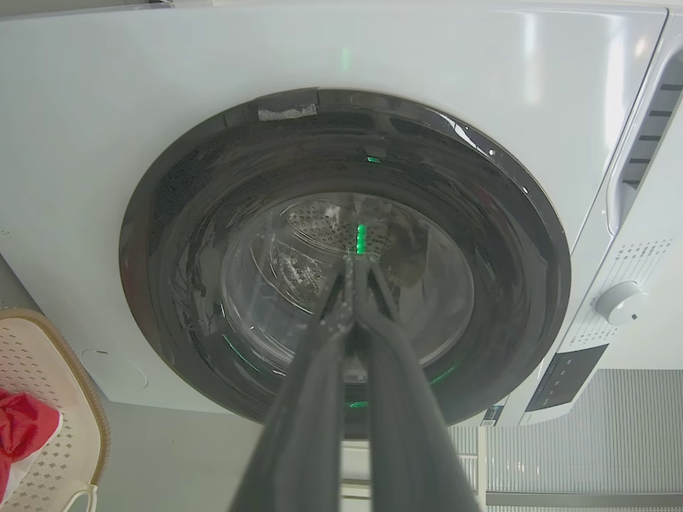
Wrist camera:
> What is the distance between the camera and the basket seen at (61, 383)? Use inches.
That's 18.0 inches.
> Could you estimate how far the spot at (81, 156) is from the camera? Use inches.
The spot at (81, 156) sits about 14.5 inches away.
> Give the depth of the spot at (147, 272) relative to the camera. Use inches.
15.9 inches, roughly.
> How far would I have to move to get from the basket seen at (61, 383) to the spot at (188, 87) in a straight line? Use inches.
Estimated: 16.2 inches.
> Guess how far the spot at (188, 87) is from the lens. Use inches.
Roughly 12.2 inches from the viewpoint.
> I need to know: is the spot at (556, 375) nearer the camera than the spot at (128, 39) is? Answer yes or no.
No.
